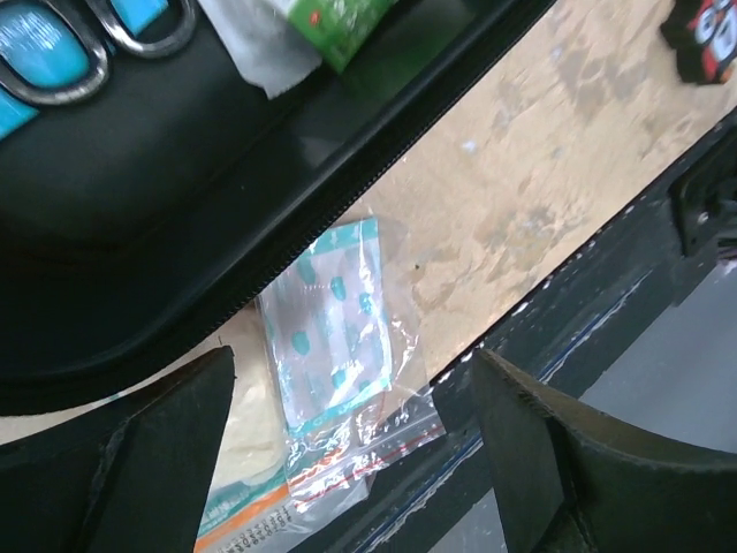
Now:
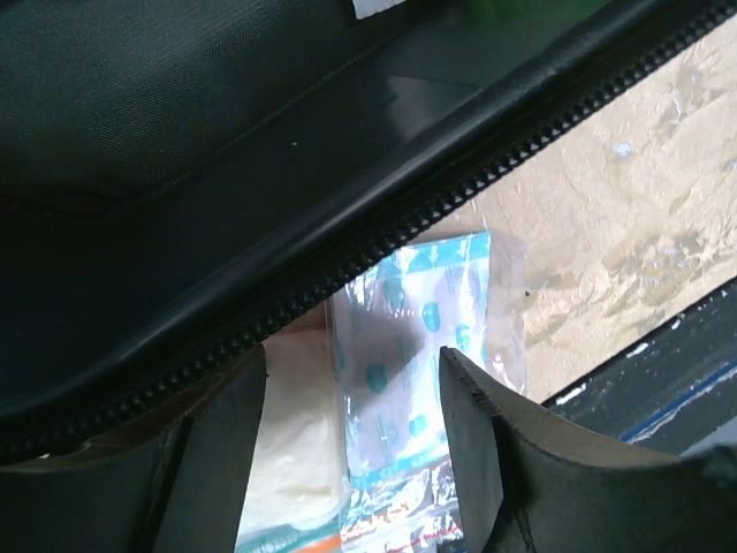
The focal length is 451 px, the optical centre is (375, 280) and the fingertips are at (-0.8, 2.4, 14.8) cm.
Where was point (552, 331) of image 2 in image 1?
[445, 298]
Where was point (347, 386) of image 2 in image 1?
[277, 351]
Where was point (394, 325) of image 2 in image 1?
[309, 297]
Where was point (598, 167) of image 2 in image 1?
[453, 161]
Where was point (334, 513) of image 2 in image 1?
[278, 466]
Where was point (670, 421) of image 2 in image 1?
[561, 368]
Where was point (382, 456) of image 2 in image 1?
[313, 408]
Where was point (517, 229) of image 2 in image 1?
[398, 214]
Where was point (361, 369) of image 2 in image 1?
[287, 336]
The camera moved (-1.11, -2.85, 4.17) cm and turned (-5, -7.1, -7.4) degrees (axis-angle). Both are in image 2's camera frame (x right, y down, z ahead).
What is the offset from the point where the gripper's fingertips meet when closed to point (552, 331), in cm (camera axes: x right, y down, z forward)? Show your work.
Same point in image 1: (445, 298)
Lens distortion: small
Without the rotation = (445, 298) rotated by (5, 7.1, 7.4) degrees = (503, 271)
Shift in y = 271 - 331 = -60 px
Pixels from centre = 271 - 280 = -9 px
Depth = (focal length × move down - pixels from centre × move ahead) / shift = (451 × (-2.85) - (-9) × 4.17) / (-60) = (-1285.35 - (-37.53)) / (-60) = -1247.82 / (-60) = 20.8 cm
Right of the camera = (x - centre x) × depth / focal length = (552 - 375) × 20.8 / 451 = 8.2 cm
Down from the camera = (y - centre y) × depth / focal length = (331 - 280) × 20.8 / 451 = 2.4 cm
Offset = (right, down, depth) - fingertips = (8.2, 2.4, 20.8) - (-0.8, 2.4, 14.8) = (9.0, 0.0, 6.0) cm
Between the fingers? no
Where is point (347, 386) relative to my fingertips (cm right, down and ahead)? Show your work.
Same point in image 1: (277, 351)
Lens distortion: small
Without the rotation = (277, 351) rotated by (5, 7.1, 7.4) degrees = (329, 301)
Shift in y = 301 - 386 = -85 px
Pixels from centre = 301 - 280 = 21 px
Depth = (focal length × move down - pixels from centre × move ahead) / shift = (451 × (-2.85) - 21 × 4.17) / (-85) = (-1285.35 - 87.57) / (-85) = -1372.92 / (-85) = 16.2 cm
Right of the camera = (x - centre x) × depth / focal length = (347 - 375) × 16.2 / 451 = -1.0 cm
Down from the camera = (y - centre y) × depth / focal length = (386 - 280) × 16.2 / 451 = 3.8 cm
Offset = (right, down, depth) - fingertips = (-1.0, 3.8, 16.2) - (-0.8, 2.4, 14.8) = (-0.2, 1.4, 1.4) cm
Between the fingers? no
